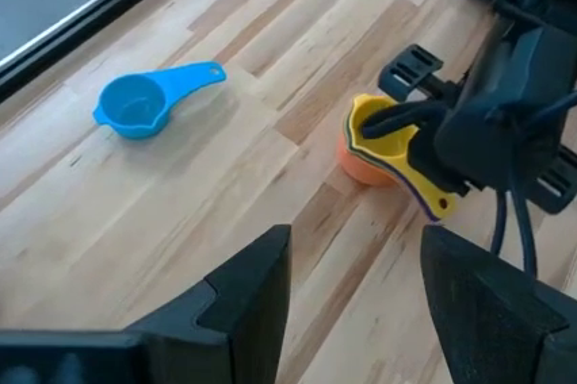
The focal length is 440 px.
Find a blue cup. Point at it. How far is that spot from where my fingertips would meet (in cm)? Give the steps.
Where the fingertips would meet: pixel (363, 246), depth ≈ 11.0 cm
Blue cup: pixel (140, 96), depth ≈ 46.0 cm
Ahead = object depth - fingertip depth = 46.0 - 11.0 = 35.0 cm
Right of the fingertips ≈ -20.2 cm
Down from the fingertips ≈ -9.7 cm
Straight-line distance = √(ahead² + right² + down²) = √(35.0² + (-20.2)² + (-9.7)²) = 41.6 cm
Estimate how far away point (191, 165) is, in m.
0.453
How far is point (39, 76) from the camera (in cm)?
47.4
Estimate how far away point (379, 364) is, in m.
0.392
